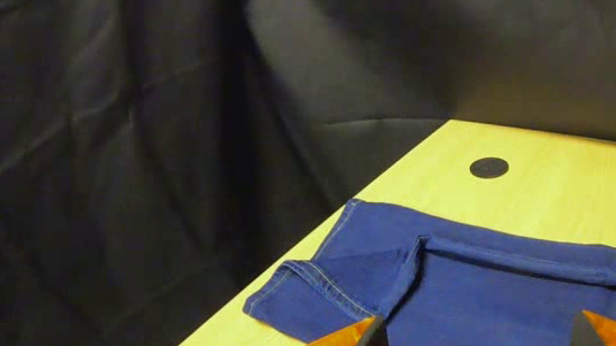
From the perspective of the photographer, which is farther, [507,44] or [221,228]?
[221,228]

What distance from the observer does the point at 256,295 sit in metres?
0.38

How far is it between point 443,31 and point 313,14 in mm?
280

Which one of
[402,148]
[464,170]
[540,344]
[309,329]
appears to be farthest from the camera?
[402,148]

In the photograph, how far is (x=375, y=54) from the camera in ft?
2.00

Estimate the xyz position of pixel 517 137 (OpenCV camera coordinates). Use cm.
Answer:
(32.2, -6.6, 50.2)

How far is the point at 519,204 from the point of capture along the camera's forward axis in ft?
1.23

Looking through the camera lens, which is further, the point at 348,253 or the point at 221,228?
the point at 221,228

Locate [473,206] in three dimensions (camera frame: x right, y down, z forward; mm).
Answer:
(196, 47, 406)

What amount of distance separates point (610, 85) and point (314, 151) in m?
0.60

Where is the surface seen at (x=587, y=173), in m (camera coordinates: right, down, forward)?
(0.349, 0.000, 0.367)

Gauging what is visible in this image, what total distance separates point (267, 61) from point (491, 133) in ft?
1.64

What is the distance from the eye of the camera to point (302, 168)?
85.1cm

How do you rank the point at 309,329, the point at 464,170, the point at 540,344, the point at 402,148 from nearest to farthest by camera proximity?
1. the point at 540,344
2. the point at 309,329
3. the point at 464,170
4. the point at 402,148

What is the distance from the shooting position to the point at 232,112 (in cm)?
79.1

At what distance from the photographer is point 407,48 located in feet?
1.82

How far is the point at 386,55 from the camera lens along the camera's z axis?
1.952ft

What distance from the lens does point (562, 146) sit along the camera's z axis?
43.8 centimetres

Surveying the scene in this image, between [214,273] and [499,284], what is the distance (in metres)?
0.65

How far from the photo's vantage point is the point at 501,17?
1.326ft

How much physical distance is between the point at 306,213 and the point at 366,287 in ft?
1.79

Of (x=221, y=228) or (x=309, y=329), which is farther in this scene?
(x=221, y=228)

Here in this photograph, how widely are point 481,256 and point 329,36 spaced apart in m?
0.53
